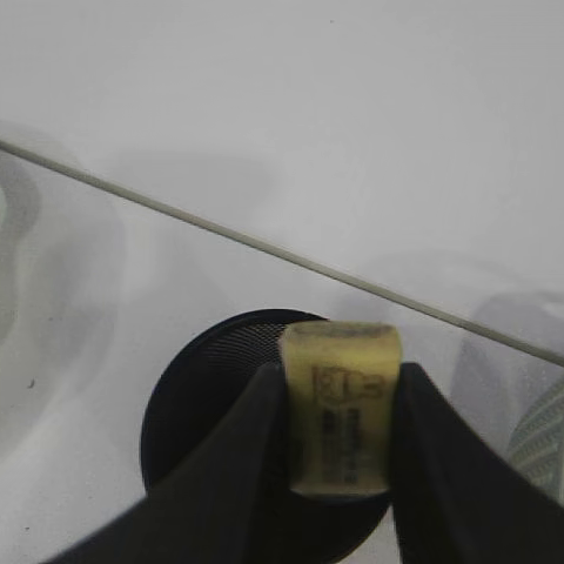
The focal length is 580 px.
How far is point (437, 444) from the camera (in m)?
0.085
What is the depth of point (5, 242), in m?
0.307
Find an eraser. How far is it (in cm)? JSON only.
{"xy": [340, 404], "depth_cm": 10.7}
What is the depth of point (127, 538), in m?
0.064
